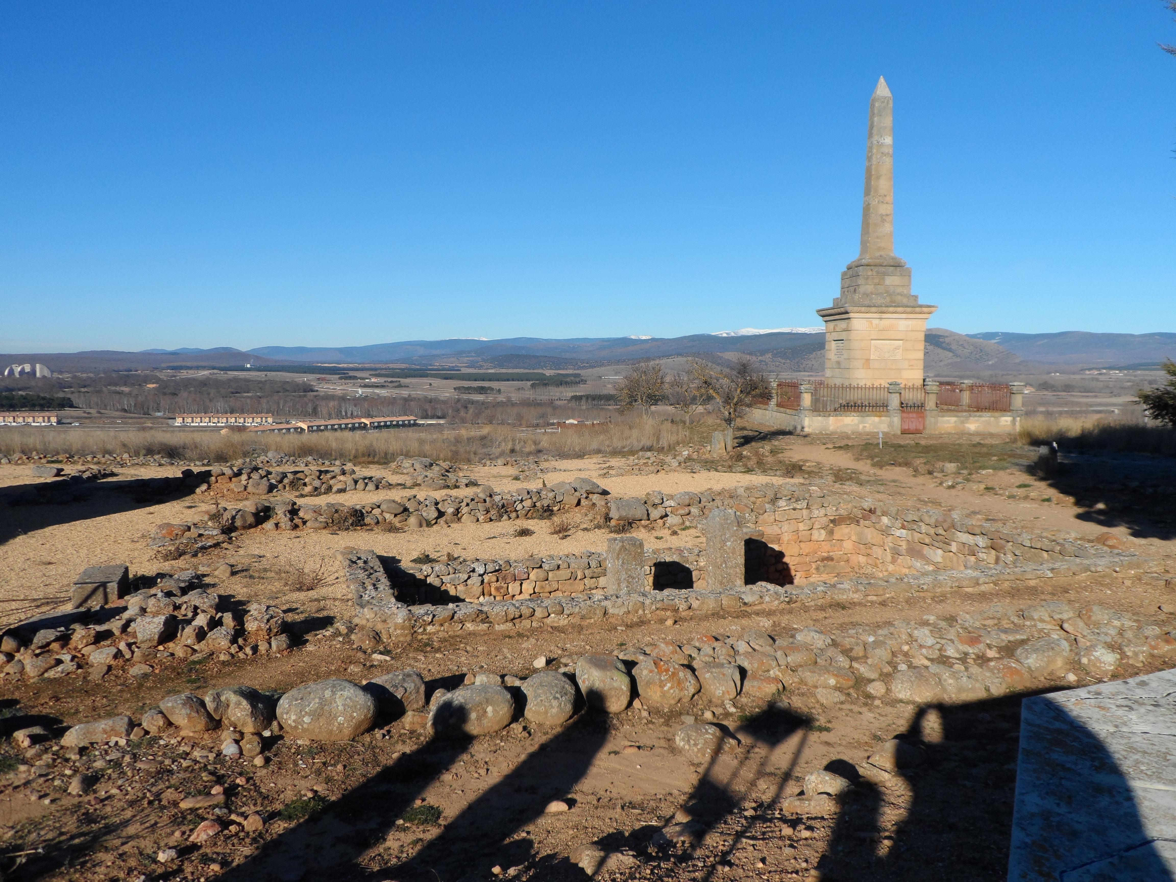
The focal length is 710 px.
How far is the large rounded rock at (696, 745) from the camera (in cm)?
487.5
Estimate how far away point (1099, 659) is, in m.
6.234
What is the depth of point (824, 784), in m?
4.184
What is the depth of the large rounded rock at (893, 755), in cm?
464.5
